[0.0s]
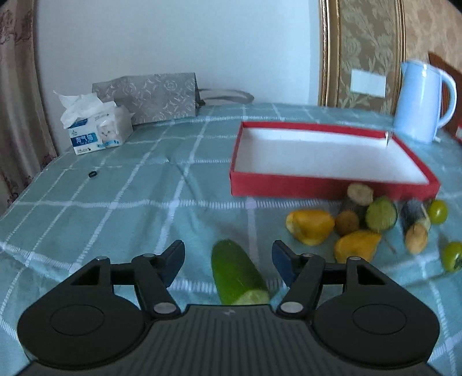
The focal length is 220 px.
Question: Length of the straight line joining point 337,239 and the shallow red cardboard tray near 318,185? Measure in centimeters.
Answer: 6.5 cm

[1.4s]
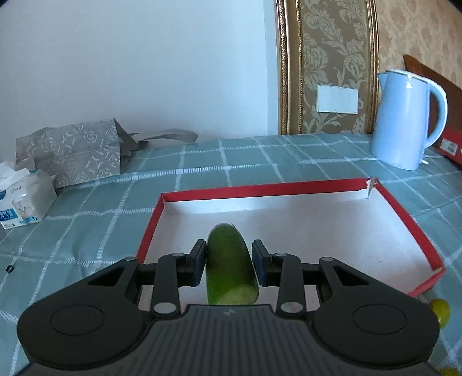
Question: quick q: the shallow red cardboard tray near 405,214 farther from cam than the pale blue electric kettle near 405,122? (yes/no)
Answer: No

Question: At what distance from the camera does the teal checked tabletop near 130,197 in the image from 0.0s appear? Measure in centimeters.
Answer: 26.7 cm

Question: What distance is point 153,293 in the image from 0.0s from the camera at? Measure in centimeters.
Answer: 6.8 cm

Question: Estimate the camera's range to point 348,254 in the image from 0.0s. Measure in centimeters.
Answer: 15.8 cm

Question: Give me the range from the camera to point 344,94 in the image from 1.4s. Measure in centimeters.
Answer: 59.3 cm

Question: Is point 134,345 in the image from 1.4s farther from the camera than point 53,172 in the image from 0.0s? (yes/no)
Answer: No

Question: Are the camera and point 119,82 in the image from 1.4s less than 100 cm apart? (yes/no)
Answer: Yes

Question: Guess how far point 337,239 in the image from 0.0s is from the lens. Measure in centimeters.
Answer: 19.4 cm

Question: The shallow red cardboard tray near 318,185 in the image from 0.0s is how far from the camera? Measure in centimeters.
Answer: 22.8 cm

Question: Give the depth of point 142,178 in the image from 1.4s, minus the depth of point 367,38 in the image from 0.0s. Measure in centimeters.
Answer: -12.7 cm

